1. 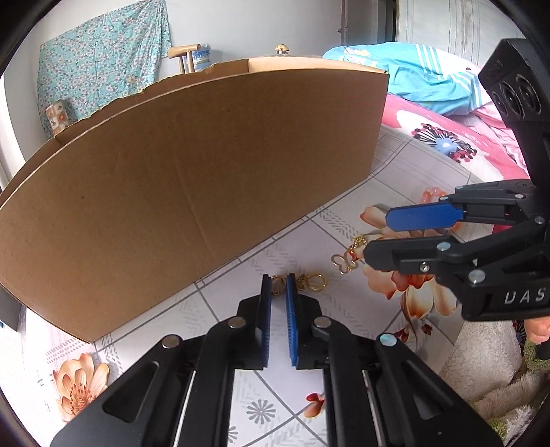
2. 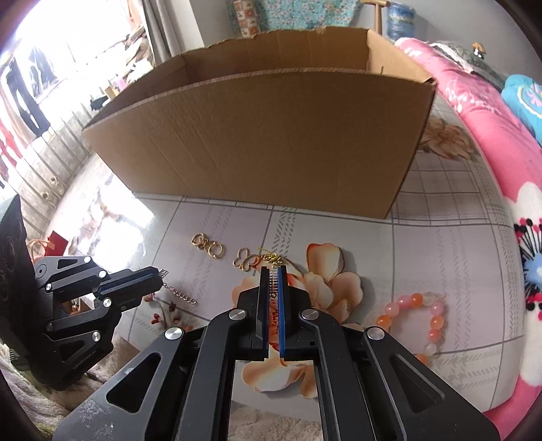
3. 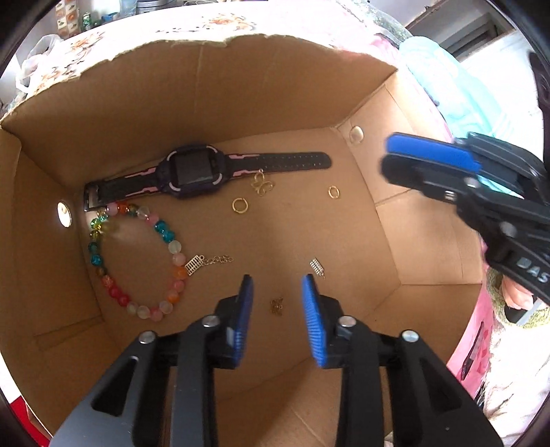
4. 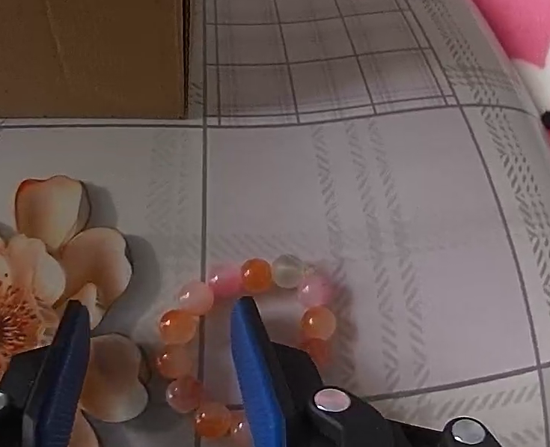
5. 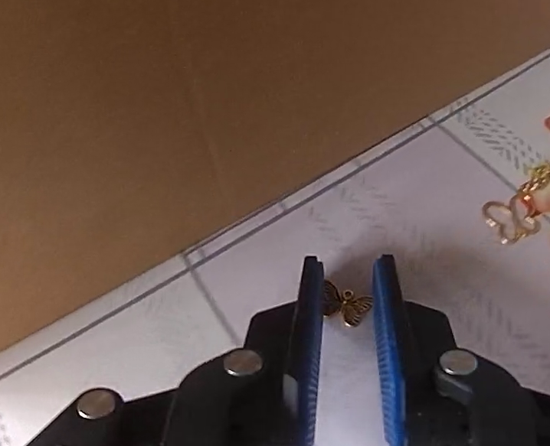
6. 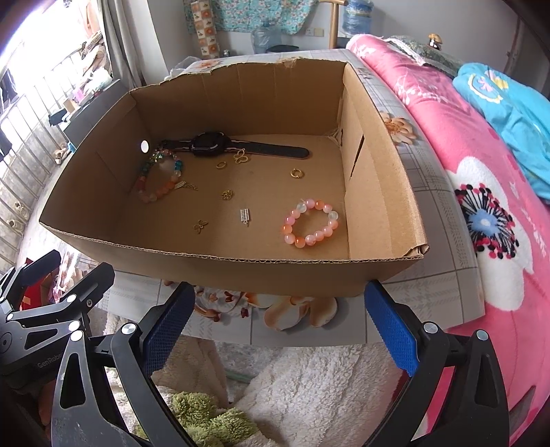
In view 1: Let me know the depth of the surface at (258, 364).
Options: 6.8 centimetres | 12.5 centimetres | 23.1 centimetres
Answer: 6.8 centimetres
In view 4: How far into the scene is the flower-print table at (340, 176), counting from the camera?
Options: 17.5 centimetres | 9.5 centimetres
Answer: 17.5 centimetres
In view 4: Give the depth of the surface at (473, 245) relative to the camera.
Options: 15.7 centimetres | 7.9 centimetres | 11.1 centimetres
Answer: 15.7 centimetres
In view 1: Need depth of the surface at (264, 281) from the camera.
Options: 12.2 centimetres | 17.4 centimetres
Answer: 12.2 centimetres
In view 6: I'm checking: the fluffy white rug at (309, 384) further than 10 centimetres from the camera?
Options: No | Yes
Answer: Yes
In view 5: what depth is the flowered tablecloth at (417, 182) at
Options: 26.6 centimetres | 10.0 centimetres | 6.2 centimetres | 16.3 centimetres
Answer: 16.3 centimetres
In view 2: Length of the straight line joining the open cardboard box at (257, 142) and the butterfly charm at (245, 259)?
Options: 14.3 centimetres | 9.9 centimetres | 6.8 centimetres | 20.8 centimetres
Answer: 9.9 centimetres
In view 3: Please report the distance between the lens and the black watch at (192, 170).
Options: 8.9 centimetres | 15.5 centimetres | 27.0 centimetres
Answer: 15.5 centimetres
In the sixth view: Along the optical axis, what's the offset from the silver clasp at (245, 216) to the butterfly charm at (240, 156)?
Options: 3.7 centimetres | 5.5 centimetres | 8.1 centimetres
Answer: 3.7 centimetres
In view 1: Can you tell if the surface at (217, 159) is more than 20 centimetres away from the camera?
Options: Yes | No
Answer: No
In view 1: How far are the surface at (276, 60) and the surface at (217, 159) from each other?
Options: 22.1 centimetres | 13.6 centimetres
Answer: 22.1 centimetres
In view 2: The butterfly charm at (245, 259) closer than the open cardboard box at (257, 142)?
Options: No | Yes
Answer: No
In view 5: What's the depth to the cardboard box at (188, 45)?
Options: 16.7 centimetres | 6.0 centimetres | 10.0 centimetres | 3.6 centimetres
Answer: 10.0 centimetres
